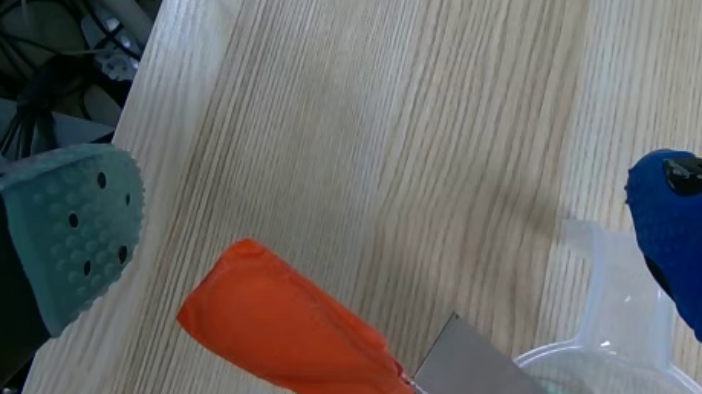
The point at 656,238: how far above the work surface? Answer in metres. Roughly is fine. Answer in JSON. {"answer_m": 0.17}
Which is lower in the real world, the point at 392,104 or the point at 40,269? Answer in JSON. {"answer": "point at 392,104"}
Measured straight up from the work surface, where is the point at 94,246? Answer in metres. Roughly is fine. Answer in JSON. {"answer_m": 0.17}
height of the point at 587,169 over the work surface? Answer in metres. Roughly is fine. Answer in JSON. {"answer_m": 0.00}
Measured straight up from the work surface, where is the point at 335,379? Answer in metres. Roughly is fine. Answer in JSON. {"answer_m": 0.14}
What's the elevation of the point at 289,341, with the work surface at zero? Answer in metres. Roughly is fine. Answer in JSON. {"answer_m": 0.15}
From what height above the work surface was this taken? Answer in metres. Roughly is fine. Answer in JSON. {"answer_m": 0.27}
